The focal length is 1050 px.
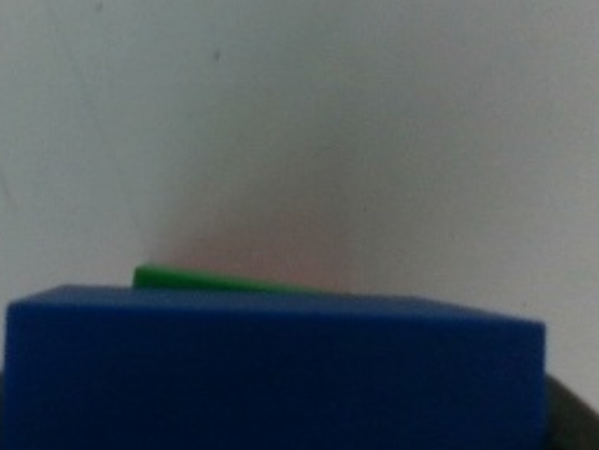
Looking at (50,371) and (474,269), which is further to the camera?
(474,269)

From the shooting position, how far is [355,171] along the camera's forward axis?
25.9 centimetres

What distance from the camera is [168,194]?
0.825 ft

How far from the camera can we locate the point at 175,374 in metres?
0.105

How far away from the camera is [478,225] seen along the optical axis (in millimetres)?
262

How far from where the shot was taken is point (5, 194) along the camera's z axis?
0.804 ft

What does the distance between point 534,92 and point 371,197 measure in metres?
0.048

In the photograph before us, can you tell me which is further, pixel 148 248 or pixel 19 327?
pixel 148 248

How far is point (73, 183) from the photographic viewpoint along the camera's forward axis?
24.8cm

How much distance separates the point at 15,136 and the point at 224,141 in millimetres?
50

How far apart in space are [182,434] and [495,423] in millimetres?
32

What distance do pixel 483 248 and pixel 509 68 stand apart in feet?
0.146

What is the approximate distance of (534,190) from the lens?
0.264 m

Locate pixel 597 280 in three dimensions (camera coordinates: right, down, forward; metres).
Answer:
(0.072, 0.013, 0.265)

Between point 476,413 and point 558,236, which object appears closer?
point 476,413

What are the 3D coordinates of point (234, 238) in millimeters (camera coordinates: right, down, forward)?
(-16, 3, 254)

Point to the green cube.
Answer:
(203, 278)

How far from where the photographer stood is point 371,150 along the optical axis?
259mm
